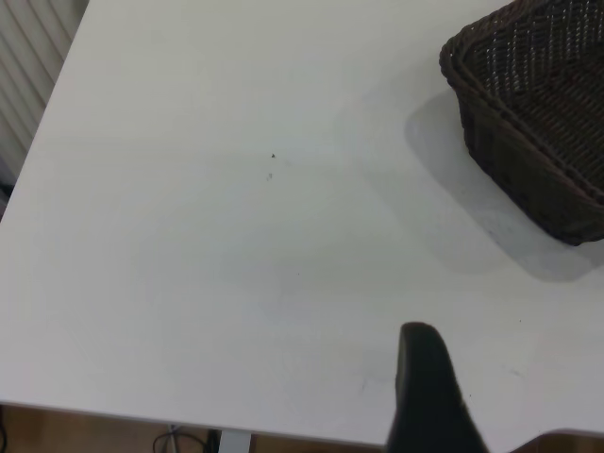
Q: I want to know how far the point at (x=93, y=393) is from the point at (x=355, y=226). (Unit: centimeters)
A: 23.5 cm
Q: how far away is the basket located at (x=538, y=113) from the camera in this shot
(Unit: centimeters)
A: 52.3 cm
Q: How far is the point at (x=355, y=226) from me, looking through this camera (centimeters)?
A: 47.8 cm
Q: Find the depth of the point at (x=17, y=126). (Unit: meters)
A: 0.848 m
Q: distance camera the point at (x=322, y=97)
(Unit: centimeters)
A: 54.1 cm
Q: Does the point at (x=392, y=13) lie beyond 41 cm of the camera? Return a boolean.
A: True
